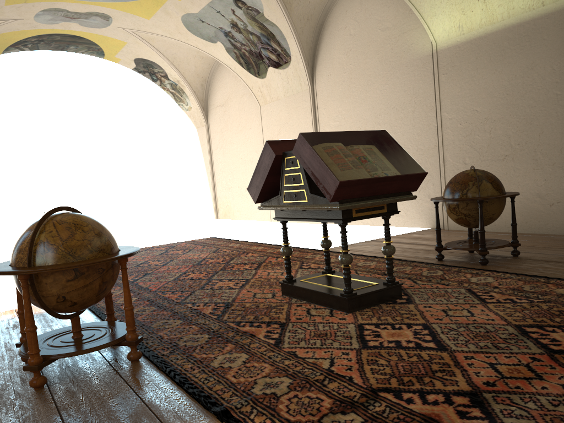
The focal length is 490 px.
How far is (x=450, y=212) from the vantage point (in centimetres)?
744

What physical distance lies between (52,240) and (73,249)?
0.19 metres

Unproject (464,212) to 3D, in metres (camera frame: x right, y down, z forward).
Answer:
(2.69, -0.12, 7.23)

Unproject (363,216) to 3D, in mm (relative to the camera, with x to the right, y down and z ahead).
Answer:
(865, -48, 5201)

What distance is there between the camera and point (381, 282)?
567 centimetres

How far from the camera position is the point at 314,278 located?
623cm

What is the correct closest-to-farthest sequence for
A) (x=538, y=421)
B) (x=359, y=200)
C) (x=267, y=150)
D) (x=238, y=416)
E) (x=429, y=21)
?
(x=538, y=421) < (x=238, y=416) < (x=359, y=200) < (x=267, y=150) < (x=429, y=21)

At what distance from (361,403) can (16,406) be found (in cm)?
257

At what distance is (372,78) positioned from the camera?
1279 centimetres

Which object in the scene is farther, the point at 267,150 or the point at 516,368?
the point at 267,150

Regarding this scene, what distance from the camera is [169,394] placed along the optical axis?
3.60 m

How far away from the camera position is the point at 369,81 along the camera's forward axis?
42.3ft

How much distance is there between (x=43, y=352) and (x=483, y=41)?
9.68 m

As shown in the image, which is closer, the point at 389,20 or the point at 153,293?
the point at 153,293

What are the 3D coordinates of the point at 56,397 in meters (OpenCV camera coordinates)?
(-1.72, 1.35, 3.73)

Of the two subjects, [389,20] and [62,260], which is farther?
[389,20]

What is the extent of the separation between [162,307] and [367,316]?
8.84ft

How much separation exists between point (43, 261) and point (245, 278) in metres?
3.85

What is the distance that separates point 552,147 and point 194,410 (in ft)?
27.6

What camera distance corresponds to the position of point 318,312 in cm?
530

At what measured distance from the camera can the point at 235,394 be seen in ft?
11.3

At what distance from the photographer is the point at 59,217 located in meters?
4.22

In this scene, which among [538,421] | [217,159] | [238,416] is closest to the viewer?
[538,421]
